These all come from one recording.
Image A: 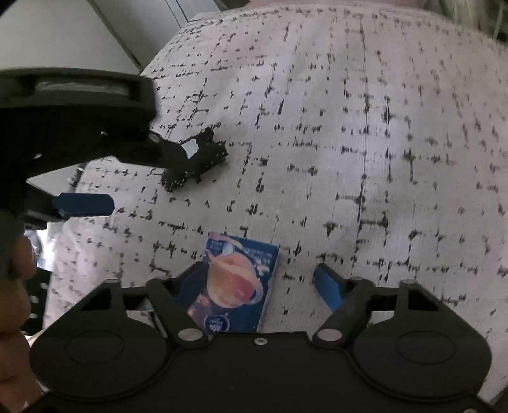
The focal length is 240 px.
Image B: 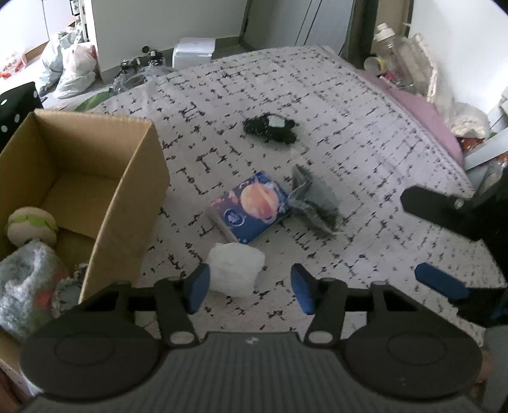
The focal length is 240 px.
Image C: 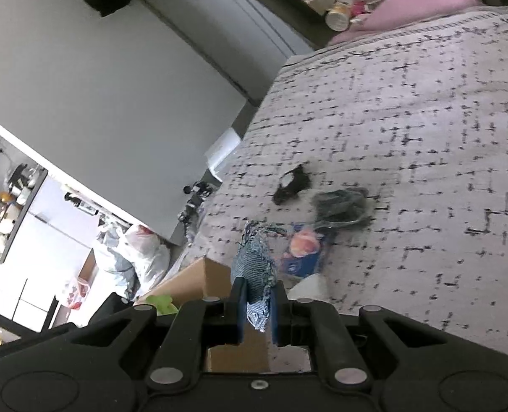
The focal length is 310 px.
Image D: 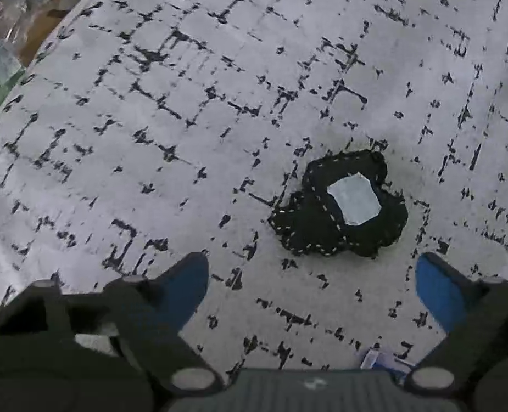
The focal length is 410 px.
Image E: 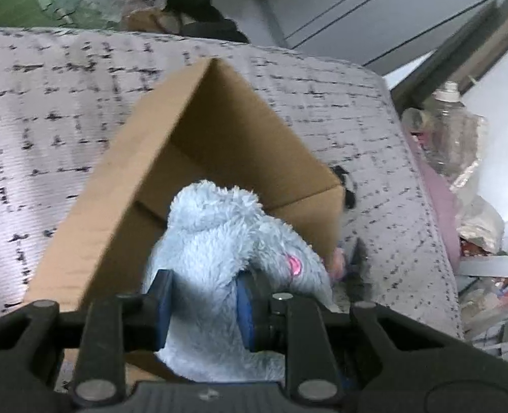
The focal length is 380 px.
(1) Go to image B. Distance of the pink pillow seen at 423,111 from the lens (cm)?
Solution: 43.1
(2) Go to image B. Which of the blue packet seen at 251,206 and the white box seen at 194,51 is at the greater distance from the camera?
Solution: white box
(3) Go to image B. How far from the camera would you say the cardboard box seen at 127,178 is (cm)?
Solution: 13.3
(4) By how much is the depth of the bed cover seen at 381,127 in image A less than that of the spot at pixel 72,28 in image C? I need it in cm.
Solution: 90.2
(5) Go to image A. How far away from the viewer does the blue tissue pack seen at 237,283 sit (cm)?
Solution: 14.2
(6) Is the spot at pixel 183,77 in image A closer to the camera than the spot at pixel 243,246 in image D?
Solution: no
